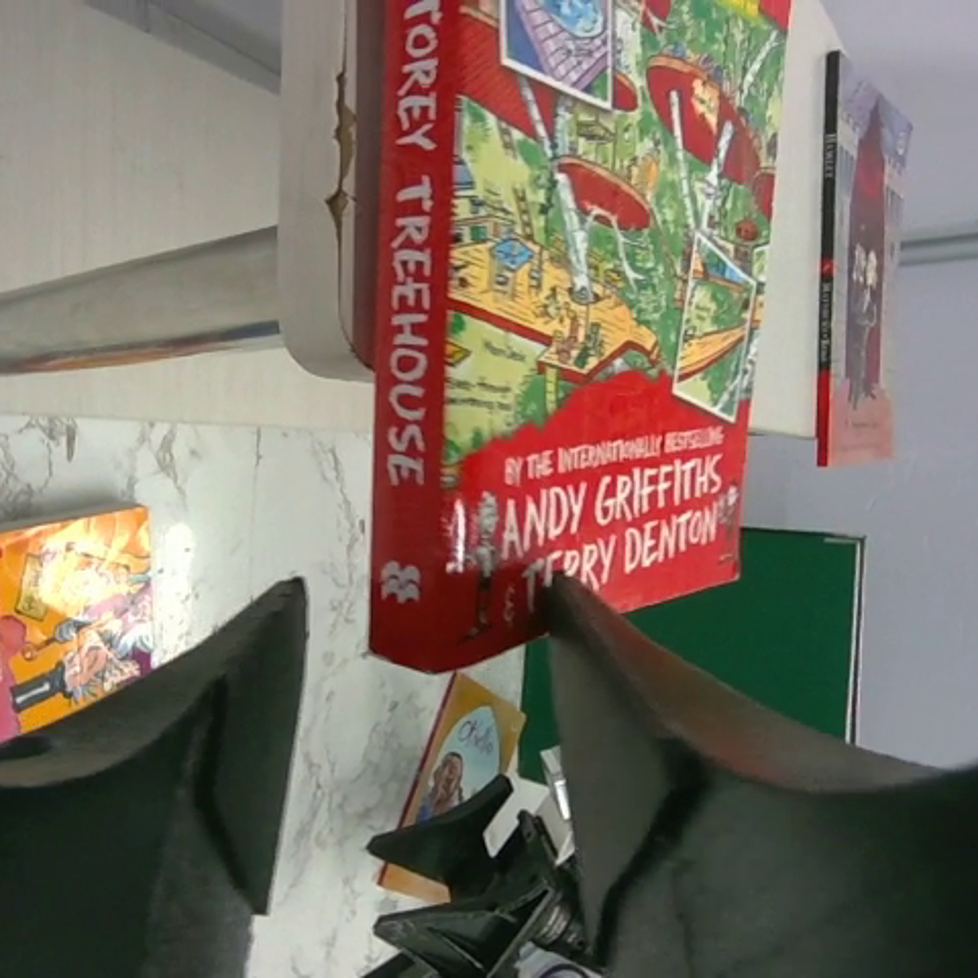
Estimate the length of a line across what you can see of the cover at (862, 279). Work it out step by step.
Physical size ≈ 19.4 cm
Endpoints: (856, 460), (869, 81)
Size in the image = sqrt((869 - 856)^2 + (460 - 81)^2) = 379 px
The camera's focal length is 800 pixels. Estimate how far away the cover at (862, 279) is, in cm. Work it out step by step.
Distance from the camera = focal length * physical size / size in the image = 800 * 19.4 / 379 = 40.9 cm
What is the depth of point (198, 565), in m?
0.524
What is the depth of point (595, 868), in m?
0.099
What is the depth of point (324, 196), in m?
0.132
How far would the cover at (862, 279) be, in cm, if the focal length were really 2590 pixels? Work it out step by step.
Distance from the camera = focal length * physical size / size in the image = 2590 * 19.4 / 379 = 132.6 cm
